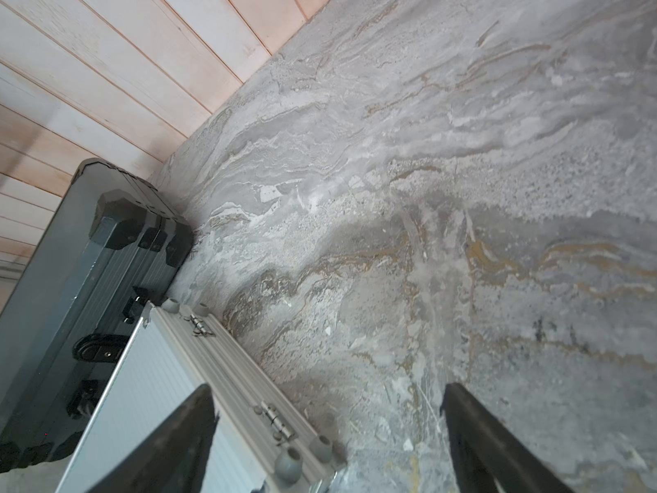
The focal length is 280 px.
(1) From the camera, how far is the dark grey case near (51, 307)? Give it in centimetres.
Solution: Estimated at 29.7 cm.
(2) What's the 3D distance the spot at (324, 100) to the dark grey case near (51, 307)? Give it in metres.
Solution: 0.362 m or so.
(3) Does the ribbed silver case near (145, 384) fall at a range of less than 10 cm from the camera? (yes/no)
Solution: No
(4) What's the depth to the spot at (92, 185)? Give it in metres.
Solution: It's roughly 0.348 m from the lens.
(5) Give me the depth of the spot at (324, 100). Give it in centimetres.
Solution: It's 31.0 cm away.
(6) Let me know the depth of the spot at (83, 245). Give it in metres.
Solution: About 0.298 m from the camera.
